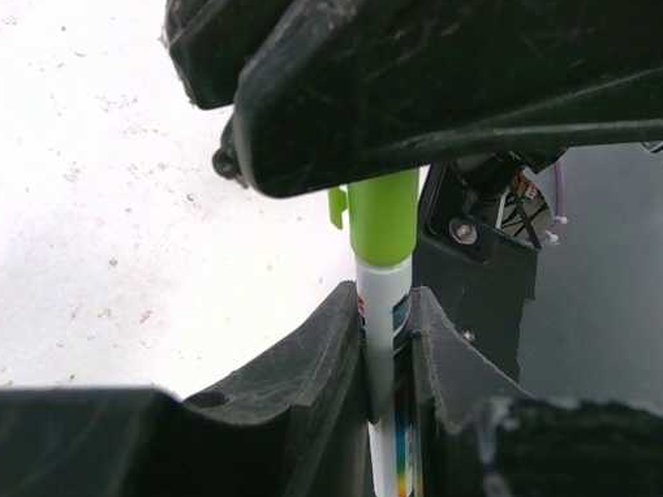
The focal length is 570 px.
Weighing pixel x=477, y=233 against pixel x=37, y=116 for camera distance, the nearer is pixel x=37, y=116.
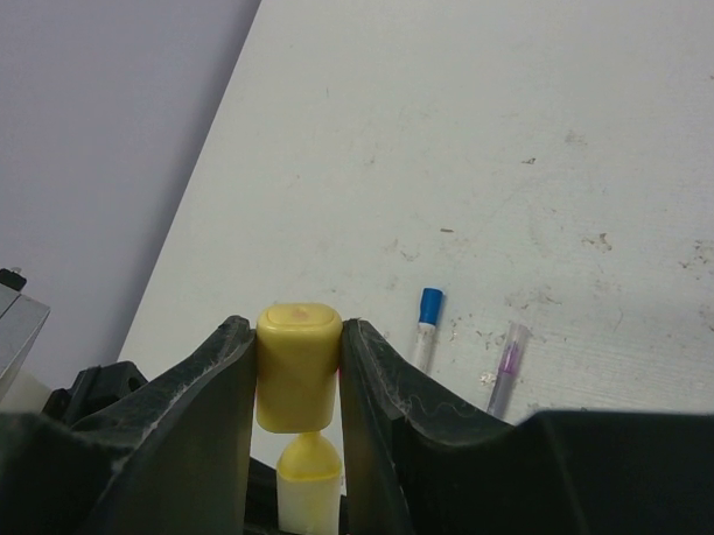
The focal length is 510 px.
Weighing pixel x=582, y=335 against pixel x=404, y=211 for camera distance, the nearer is pixel x=582, y=335.
